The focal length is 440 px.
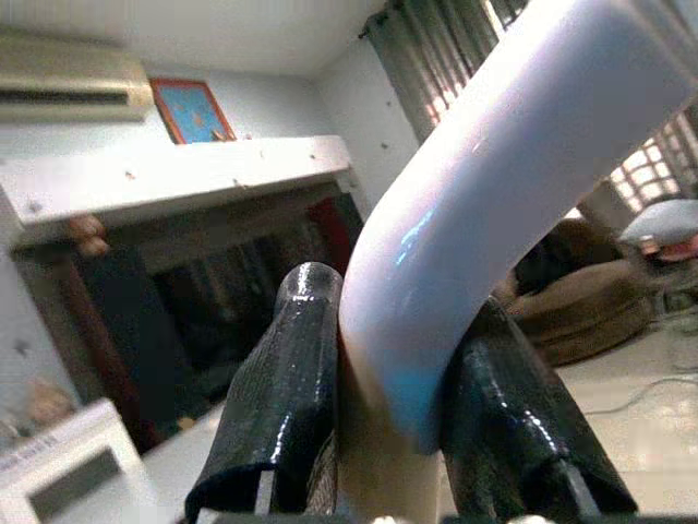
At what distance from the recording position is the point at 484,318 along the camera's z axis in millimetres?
68

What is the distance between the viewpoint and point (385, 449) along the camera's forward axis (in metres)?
0.072

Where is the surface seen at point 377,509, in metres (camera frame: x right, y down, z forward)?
(0.005, 0.044, 0.077)

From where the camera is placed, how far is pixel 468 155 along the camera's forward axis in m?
0.061

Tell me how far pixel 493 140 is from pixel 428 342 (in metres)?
0.030

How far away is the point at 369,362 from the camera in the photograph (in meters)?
0.068

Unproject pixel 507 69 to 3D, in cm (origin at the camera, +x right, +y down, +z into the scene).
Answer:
(2.2, -2.6, 6.1)

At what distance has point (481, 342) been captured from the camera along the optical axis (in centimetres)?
6.3

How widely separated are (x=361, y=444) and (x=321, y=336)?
1.9cm

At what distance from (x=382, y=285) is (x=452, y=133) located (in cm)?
2.4

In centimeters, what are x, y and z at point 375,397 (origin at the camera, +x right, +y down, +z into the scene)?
(0.4, 2.2, 6.9)

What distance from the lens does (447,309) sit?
0.064 metres

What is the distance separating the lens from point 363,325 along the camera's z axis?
6.9 centimetres

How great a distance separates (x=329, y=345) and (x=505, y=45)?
0.054 meters

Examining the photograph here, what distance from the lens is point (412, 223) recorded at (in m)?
0.064

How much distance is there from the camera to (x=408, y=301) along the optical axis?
0.065 metres
